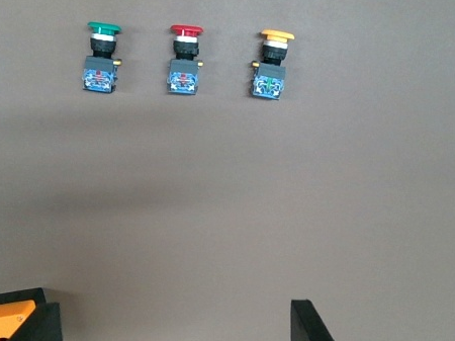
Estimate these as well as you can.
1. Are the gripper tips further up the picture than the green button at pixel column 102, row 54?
no
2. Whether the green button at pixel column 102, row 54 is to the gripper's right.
no
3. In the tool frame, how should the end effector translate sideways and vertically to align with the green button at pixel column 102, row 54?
left 100 millimeters; up 154 millimeters
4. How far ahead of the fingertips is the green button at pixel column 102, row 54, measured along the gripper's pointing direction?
308 millimeters
